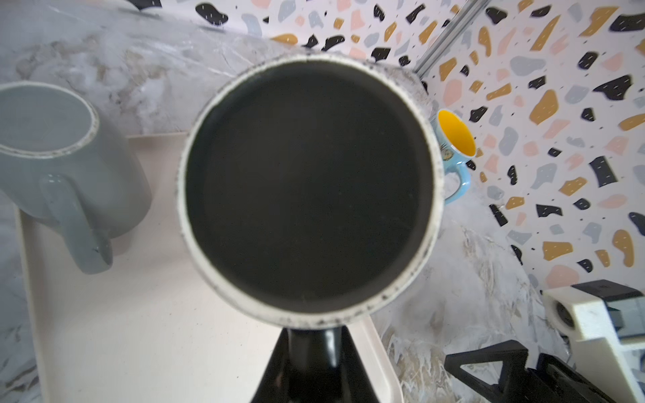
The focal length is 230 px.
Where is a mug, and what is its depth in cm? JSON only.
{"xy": [455, 153], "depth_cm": 31.9}
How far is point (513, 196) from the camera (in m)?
0.55
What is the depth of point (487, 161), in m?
0.58
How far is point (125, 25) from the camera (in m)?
0.29
